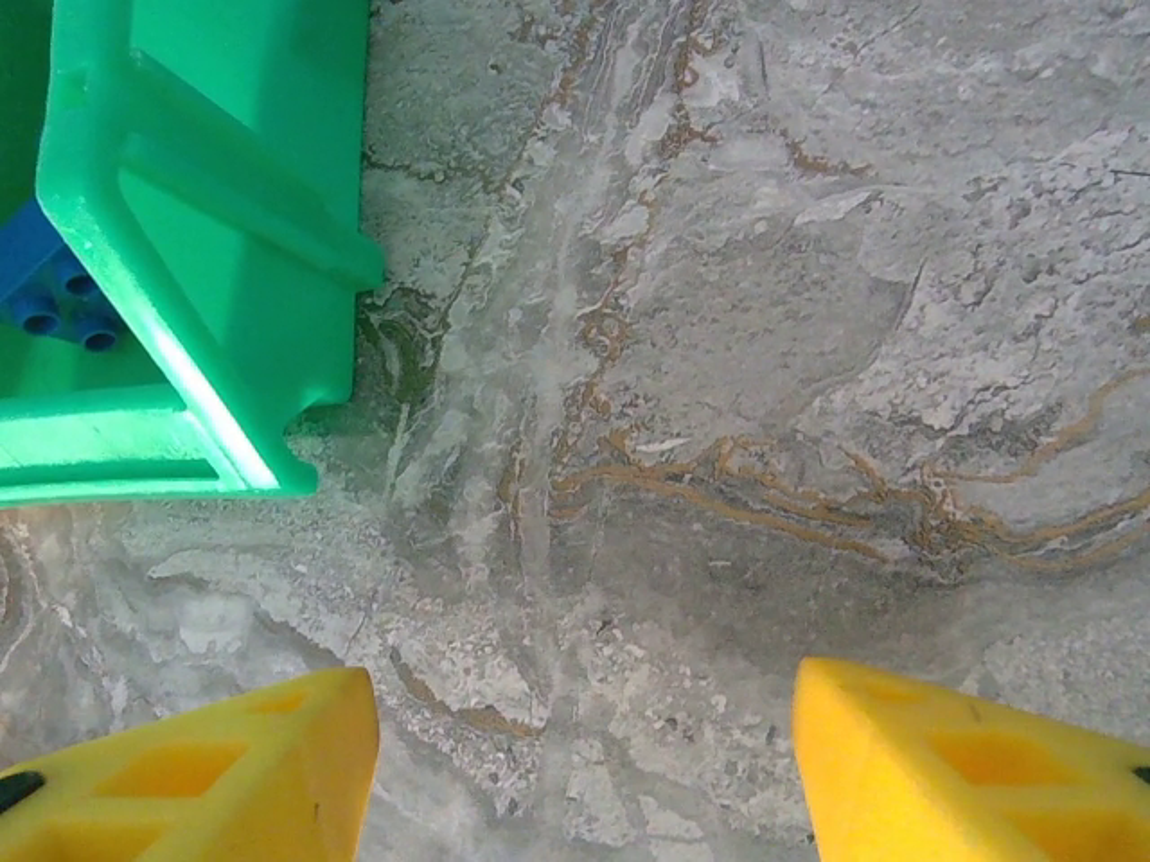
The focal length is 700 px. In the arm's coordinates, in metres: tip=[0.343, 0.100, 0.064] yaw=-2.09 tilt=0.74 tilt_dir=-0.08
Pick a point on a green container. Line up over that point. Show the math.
Green container: pixel (182, 133)
Going straight down, the gripper lands at: (672, 660)
Gap right in the image ≈ -0.060 m
Gap up in the image ≈ 0.088 m
Image right, in the arm's axes = (cos(yaw), sin(yaw)) = (cos(-2.09), sin(-2.09)) = (-0.496, -0.868)
Image up, in the arm's axes = (-sin(yaw), cos(yaw)) = (0.868, -0.496)
Move = gap right × image right + gap up × image up = -0.060 × (-0.496, -0.868) + 0.088 × (0.868, -0.496) = (0.106, 0.008) m
New position = tip + move = (0.343, 0.100) + (0.106, 0.008) = (0.449, 0.108) m
Distance to move = √(0.106² + 0.008²) = 0.106 m
Lined up before the move (within 0.02 m)? 0.106 ≥ 0.02, so no
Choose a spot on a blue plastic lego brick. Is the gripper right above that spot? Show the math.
Blue plastic lego brick: pixel (49, 297)
Going straight down, the gripper lands at: (672, 660)
Gap right in the image ≈ -0.148 m
Gap up in the image ≈ 0.087 m
Image right, in the arm's axes = (cos(yaw), sin(yaw)) = (cos(-2.09), sin(-2.09)) = (-0.496, -0.868)
Image up, in the arm's axes = (-sin(yaw), cos(yaw)) = (0.868, -0.496)
Move = gap right × image right + gap up × image up = -0.148 × (-0.496, -0.868) + 0.087 × (0.868, -0.496) = (0.149, 0.085) m
New position = tip + move = (0.343, 0.100) + (0.149, 0.085) = (0.492, 0.185) m
Distance to move = √(0.149² + 0.085²) = 0.172 m
Lined up (within 0.02 m)? 0.172 ≥ 0.02, so no
